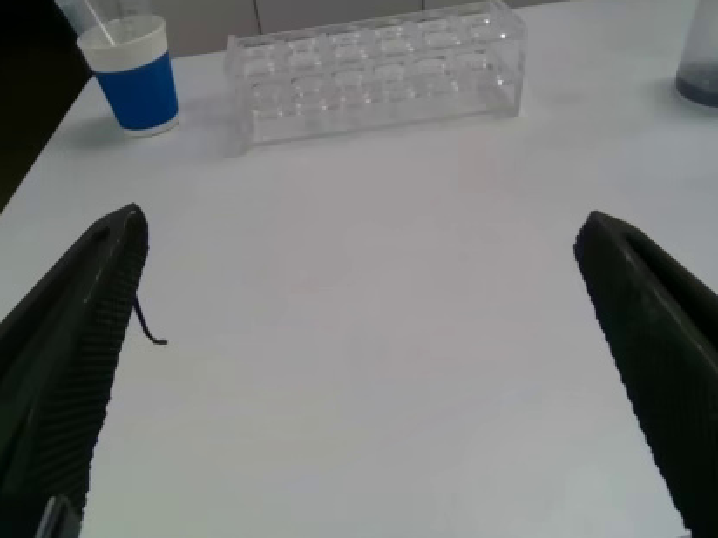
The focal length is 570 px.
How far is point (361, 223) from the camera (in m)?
0.390
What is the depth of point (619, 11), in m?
0.597
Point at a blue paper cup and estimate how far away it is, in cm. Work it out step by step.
Pixel: (131, 63)
Edges: (118, 21), (146, 134)
Span in the image = √((146 − 118)² + (134 − 21)²) = 116 px
Real span ≈ 10.1 cm
Distance from the camera = focal length × real span / span in the image = 570 × 10.1 / 116 = 49.6 cm
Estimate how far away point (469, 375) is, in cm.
28.8
